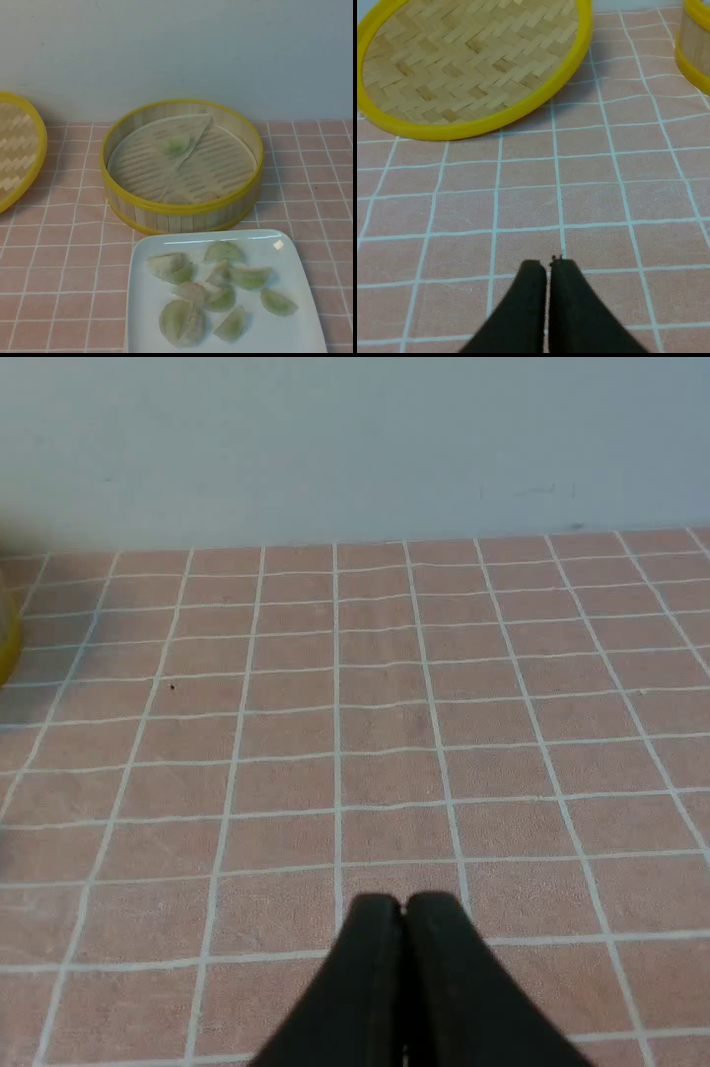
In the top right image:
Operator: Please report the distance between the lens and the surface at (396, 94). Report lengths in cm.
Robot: It's roughly 43.0 cm from the lens.
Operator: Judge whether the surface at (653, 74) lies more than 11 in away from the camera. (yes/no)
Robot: yes
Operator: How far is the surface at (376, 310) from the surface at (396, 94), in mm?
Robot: The distance is about 233 mm.
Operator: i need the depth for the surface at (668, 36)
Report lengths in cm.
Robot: Maybe 51.3 cm.
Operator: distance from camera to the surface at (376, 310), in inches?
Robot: 10.4 in, roughly.
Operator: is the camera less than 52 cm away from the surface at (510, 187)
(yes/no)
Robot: yes
